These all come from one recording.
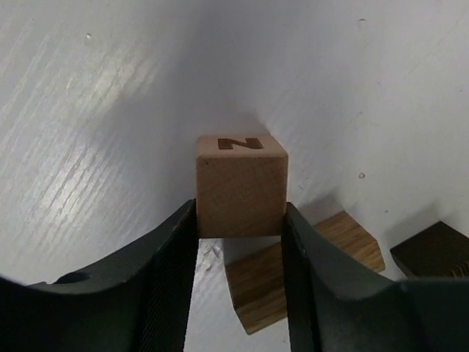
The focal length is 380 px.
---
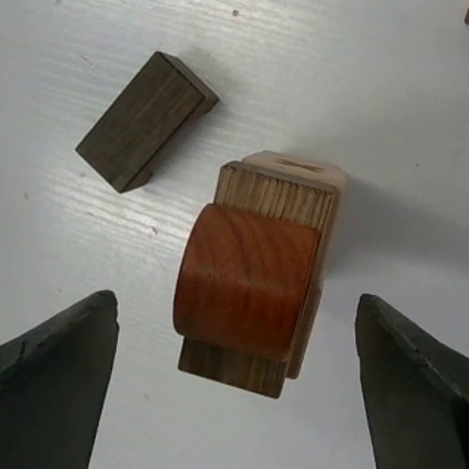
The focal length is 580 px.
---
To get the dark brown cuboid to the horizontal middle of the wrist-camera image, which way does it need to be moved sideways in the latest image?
right
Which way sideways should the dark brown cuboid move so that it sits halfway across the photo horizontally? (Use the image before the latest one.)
left
